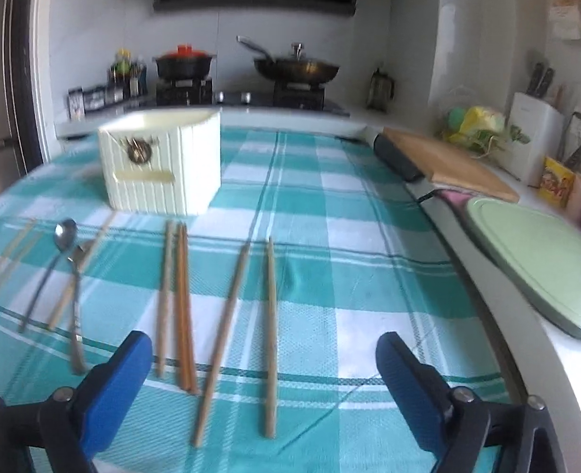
**How far away does point [334, 427] sit from the point where this was shot? (Unit: centimeters)**
17.1

**How far away does point [76, 350] sit from the point where this was shot? (Unit: centimeters)**
18.1

**How far away does point [364, 352] sit from the point where this was shot? (Unit: centimeters)**
22.9

**How far away does point [428, 161] sit from the point where this was shot? (Unit: centimeters)**
46.6

